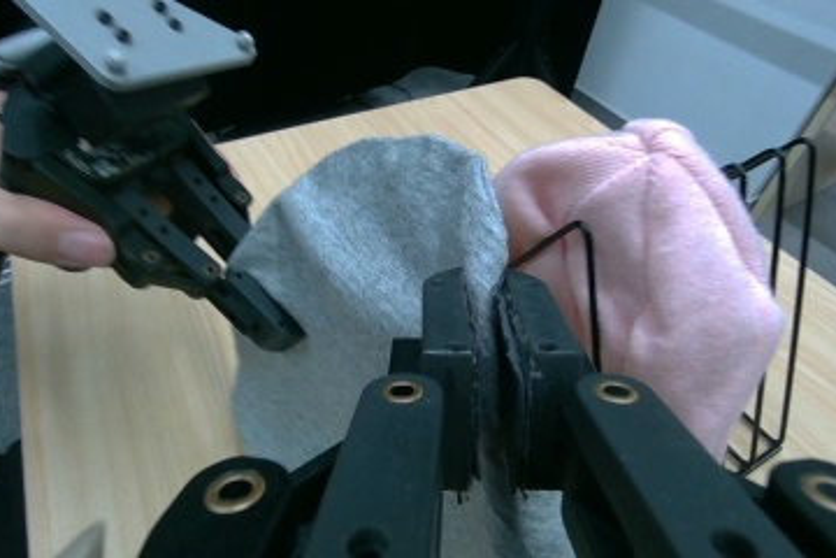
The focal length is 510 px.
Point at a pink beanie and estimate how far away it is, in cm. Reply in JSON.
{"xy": [632, 180], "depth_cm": 18.5}
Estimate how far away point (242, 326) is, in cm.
21.6
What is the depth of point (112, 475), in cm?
28.8
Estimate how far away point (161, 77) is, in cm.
16.7
